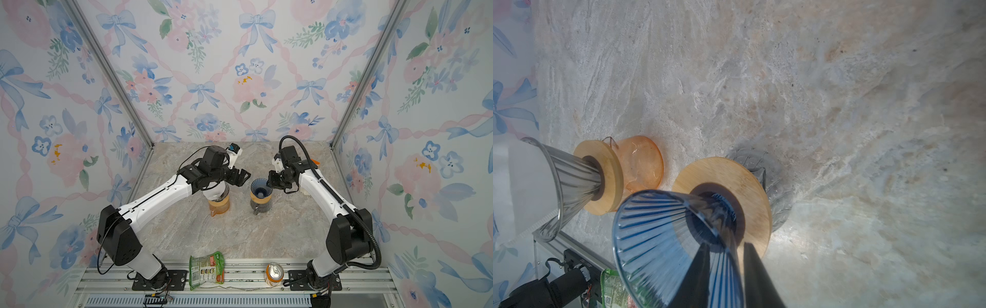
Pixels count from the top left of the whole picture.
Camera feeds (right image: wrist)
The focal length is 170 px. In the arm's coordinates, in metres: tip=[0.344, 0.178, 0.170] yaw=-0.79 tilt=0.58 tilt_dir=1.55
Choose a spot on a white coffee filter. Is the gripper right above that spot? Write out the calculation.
White coffee filter: at (530, 173)
Going straight down, the gripper lands at: (750, 216)
Gap right in the picture: about -0.192 m
Gap up in the picture: about 0.030 m
Picture right, in the arm's axes = (cos(yaw), sin(yaw)) = (cos(-0.79), sin(-0.79)) = (0.704, -0.710)
Picture up, in the arm's axes = (-sin(yaw), cos(yaw)) = (0.710, 0.704)
Move = gap right * picture right + gap up * picture up = -0.192 * (0.704, -0.710) + 0.030 * (0.710, 0.704) = (-0.114, 0.157) m
Goal = tip + move = (0.344, 0.178) + (-0.114, 0.157) = (0.230, 0.335) m
Distance to move = sqrt((-0.114)^2 + 0.157^2) = 0.194 m
Lined up (within 0.02 m)? 0.194 >= 0.02, so no
